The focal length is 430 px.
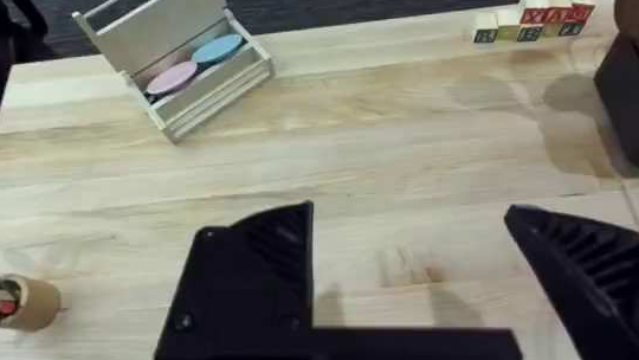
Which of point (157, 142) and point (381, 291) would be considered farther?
point (157, 142)

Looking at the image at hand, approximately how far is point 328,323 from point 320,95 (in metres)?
0.316

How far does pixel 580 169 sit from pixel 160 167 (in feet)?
1.826

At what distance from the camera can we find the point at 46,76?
2.266ft

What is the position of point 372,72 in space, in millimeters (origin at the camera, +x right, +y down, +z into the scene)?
(78, -158, 635)

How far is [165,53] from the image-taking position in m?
0.630

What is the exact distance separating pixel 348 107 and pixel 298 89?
0.264 ft

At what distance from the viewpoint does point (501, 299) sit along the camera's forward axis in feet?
1.631

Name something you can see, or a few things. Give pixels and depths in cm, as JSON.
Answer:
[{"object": "tan pen holder", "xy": [11, 301], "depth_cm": 48.7}, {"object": "grey tiered tray", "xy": [176, 45], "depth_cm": 63.1}]

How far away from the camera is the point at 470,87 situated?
24.06 inches

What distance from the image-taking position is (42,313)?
0.510 m

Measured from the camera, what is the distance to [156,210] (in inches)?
22.73

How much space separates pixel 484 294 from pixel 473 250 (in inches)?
2.03

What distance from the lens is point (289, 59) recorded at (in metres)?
0.659

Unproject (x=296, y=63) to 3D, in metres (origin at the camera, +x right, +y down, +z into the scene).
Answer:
(-0.035, -0.178, 0.654)

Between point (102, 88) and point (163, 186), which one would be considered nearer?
point (163, 186)

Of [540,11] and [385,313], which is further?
[540,11]

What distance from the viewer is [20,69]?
27.67 inches
